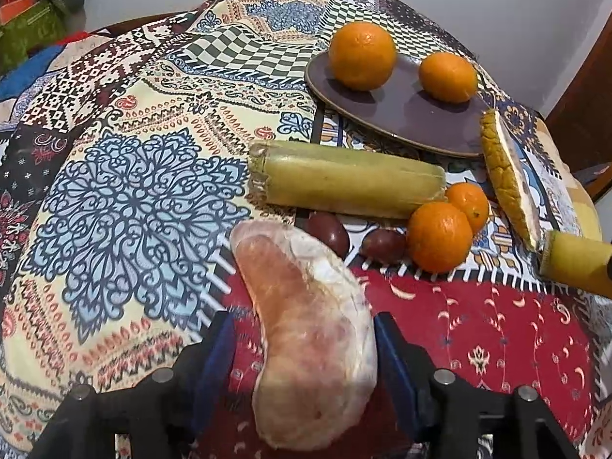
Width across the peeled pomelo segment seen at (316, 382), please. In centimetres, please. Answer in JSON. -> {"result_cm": 4.3}
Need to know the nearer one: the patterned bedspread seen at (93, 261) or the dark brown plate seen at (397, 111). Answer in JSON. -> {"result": "patterned bedspread"}
